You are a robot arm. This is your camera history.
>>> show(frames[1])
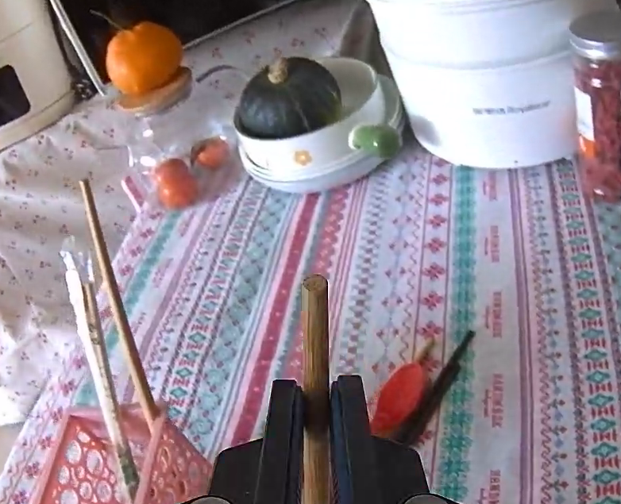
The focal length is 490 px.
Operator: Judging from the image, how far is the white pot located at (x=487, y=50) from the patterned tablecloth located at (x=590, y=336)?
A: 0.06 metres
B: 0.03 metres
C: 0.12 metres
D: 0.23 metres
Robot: D
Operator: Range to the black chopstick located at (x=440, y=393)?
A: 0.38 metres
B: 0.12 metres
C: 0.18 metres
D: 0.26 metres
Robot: A
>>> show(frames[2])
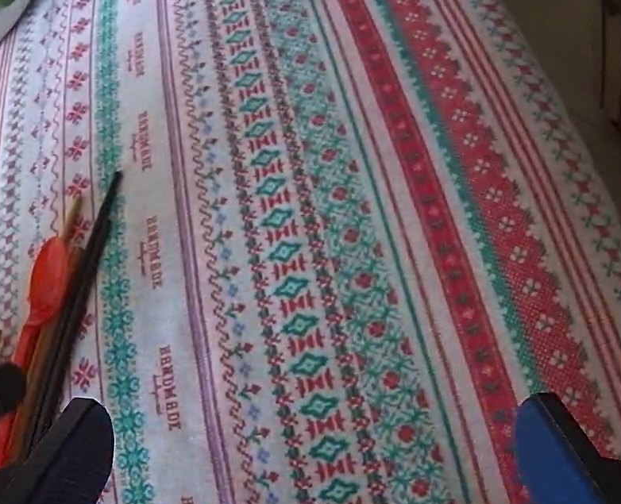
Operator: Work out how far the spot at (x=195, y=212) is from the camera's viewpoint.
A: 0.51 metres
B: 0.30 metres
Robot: B
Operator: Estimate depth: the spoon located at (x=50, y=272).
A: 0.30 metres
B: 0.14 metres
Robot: A
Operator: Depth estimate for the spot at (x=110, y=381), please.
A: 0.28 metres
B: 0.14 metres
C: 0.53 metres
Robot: A
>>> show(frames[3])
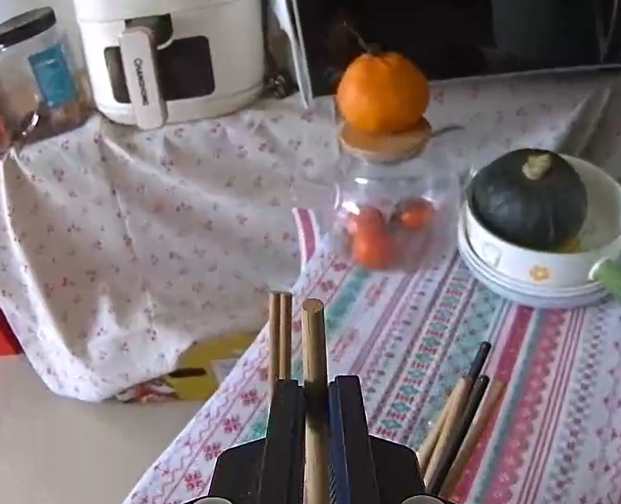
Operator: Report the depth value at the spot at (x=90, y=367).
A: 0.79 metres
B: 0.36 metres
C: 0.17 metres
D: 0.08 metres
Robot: A
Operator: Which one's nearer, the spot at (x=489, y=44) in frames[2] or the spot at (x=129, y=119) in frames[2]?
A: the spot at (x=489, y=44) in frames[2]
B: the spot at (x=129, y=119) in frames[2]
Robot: A
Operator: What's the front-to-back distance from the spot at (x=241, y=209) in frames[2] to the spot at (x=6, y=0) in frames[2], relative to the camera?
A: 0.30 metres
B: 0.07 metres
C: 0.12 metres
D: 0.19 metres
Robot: B
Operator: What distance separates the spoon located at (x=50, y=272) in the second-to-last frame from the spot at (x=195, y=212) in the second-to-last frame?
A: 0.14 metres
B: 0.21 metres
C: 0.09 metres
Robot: C
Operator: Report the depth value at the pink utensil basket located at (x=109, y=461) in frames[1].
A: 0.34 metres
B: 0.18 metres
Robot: A
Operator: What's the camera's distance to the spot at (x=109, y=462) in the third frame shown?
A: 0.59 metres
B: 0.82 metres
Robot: B
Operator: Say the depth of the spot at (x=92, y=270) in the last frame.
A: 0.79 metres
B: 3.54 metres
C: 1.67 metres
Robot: A
